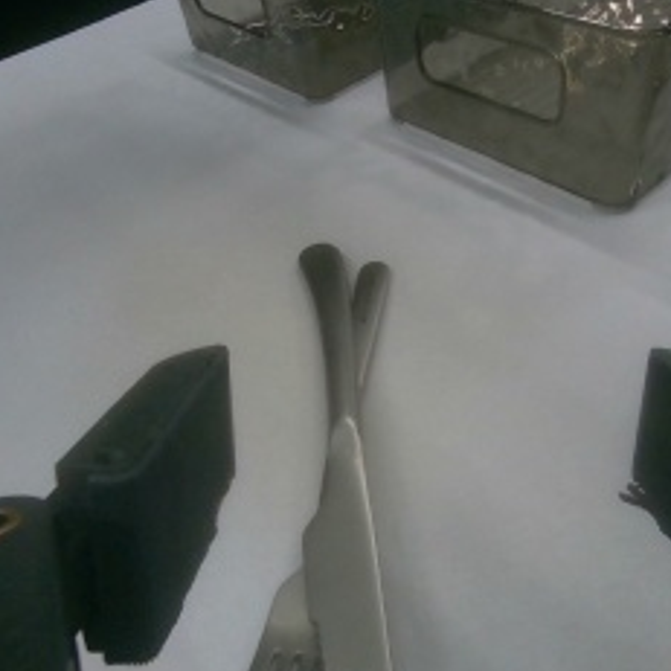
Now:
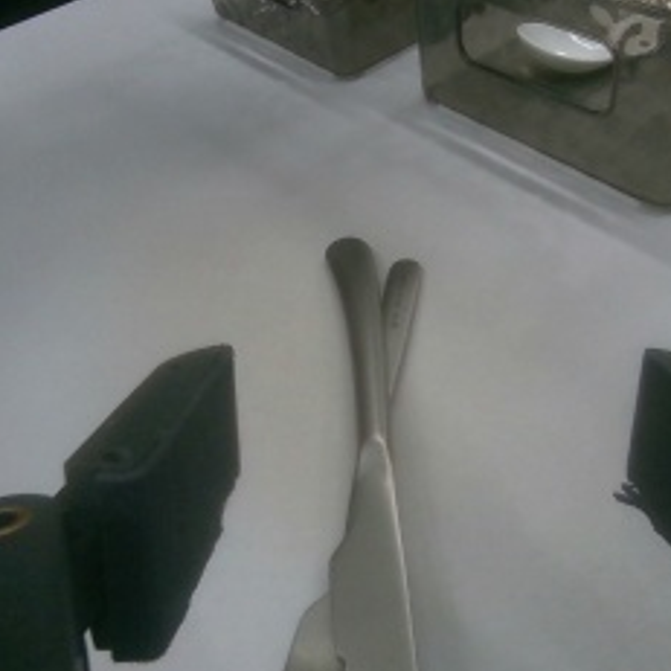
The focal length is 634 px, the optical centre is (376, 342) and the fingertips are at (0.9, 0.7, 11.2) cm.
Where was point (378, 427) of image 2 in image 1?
[348, 411]
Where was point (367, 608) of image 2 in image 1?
[339, 575]
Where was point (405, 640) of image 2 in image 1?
[375, 603]
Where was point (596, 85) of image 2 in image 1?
[546, 96]
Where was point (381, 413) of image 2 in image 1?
[352, 400]
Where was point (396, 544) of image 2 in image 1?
[365, 517]
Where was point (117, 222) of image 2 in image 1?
[98, 237]
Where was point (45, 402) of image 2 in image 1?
[29, 408]
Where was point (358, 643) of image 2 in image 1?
[330, 609]
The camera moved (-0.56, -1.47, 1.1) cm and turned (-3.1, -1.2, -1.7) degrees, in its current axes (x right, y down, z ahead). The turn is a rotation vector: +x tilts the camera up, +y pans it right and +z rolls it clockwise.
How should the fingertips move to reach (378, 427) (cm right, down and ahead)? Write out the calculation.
In image 1: (348, 411)
Lens distortion: small
Without the rotation = (348, 411) rotated by (3.1, 1.2, 1.7) degrees = (360, 376)
Disparity in y = 376 − 427 = -51 px
Pixels from centre = 376 − 342 = 34 px
Depth = (focal length × move down − pixels from centre × move ahead) ÷ disparity = (634 × (-1.47) − 34 × 1.1) ÷ (-51) = (-931.98 − 37.4) ÷ (-51) = -969.38 ÷ (-51) = 19.0 cm
Right of the camera = (x − centre x) × depth ÷ focal length = (378 − 376) × 19.0 ÷ 634 = 0.1 cm
Down from the camera = (y − centre y) × depth ÷ focal length = (427 − 342) × 19.0 ÷ 634 = 2.5 cm
From the fingertips = (right, down, depth) − fingertips = (0.1, 2.5, 19.0) − (0.9, 0.7, 11.2) = (-0.8, 1.8, 7.8) cm
Between the fingers? no
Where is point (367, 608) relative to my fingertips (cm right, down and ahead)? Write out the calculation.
In image 1: (339, 575)
Lens distortion: small
Without the rotation = (339, 575) rotated by (3.1, 1.2, 1.7) degrees = (347, 536)
Disparity in y = 536 − 608 = -72 px
Pixels from centre = 536 − 342 = 194 px
Depth = (focal length × move down − pixels from centre × move ahead) ÷ disparity = (634 × (-1.47) − 194 × 1.1) ÷ (-72) = (-931.98 − 213.4) ÷ (-72) = -1145.38 ÷ (-72) = 15.9 cm
Right of the camera = (x − centre x) × depth ÷ focal length = (367 − 376) × 15.9 ÷ 634 = -0.2 cm
Down from the camera = (y − centre y) × depth ÷ focal length = (608 − 342) × 15.9 ÷ 634 = 6.7 cm
From the fingertips = (right, down, depth) − fingertips = (-0.2, 6.7, 15.9) − (0.9, 0.7, 11.2) = (-1.1, 6.0, 4.7) cm
Between the fingers? no
